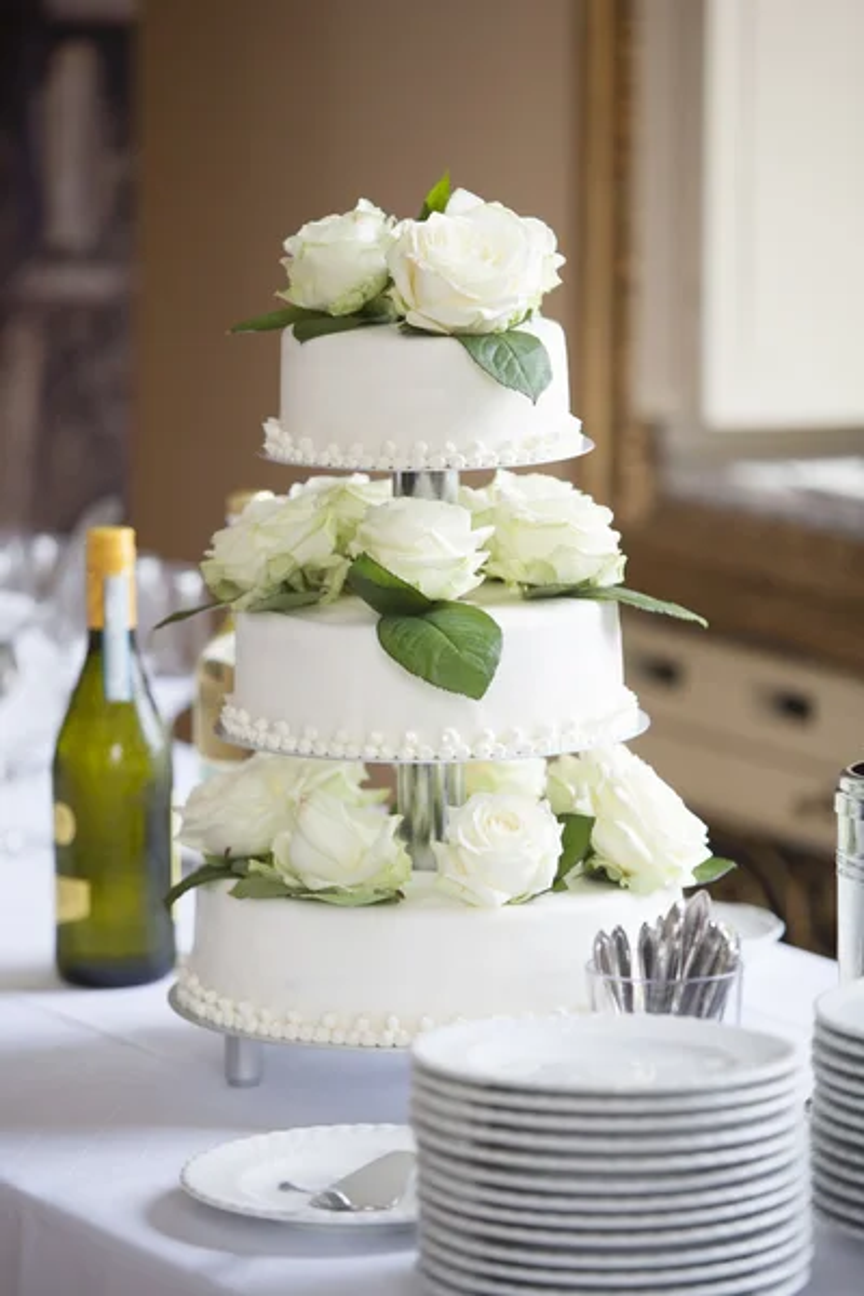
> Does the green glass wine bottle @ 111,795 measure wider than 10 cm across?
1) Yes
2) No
2
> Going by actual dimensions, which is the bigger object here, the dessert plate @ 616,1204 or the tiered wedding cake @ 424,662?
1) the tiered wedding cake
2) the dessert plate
1
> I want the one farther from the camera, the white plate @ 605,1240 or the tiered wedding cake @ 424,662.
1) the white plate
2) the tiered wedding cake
2
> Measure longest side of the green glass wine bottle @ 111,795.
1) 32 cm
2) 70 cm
1
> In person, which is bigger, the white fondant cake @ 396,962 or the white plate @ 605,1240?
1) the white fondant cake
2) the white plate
1
